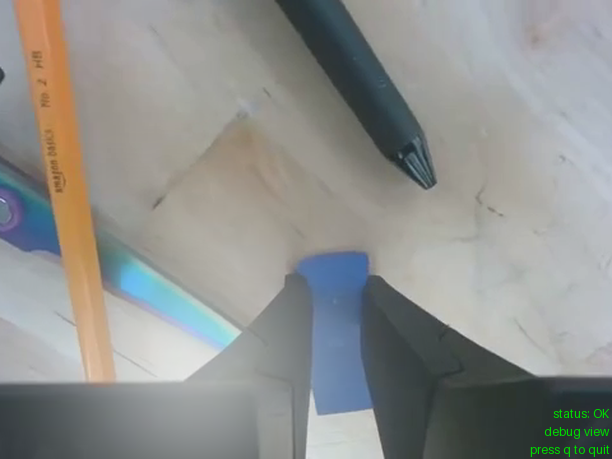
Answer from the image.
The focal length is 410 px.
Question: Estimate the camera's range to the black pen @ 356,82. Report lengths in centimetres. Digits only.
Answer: 7.7

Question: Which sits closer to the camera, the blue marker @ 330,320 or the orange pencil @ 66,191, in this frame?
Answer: orange pencil

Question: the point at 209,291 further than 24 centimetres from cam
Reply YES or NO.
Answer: NO

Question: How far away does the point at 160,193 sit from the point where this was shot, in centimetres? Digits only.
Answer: 9.1

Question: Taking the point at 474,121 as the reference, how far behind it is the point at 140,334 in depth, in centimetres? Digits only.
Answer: 2.4

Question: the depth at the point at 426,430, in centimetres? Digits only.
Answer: 6.2

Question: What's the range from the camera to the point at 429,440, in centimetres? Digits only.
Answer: 6.2

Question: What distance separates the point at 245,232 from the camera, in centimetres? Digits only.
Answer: 9.7

